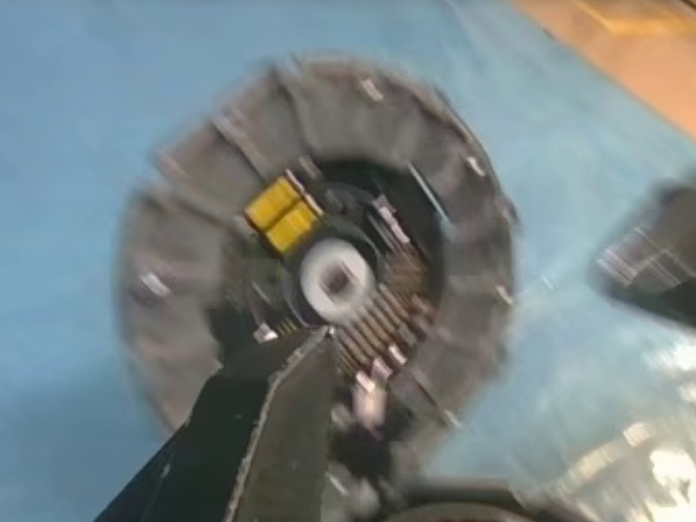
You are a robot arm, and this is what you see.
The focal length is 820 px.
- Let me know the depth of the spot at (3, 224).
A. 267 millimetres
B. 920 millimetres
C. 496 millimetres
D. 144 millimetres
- A
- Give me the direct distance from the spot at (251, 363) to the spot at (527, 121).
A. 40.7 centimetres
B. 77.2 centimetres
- A
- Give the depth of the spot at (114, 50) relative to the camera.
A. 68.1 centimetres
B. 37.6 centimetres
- B
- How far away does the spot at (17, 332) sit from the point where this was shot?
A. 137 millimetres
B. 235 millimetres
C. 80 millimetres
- B
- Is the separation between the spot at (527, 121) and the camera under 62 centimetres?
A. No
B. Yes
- B
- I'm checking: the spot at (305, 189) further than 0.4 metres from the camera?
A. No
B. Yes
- A
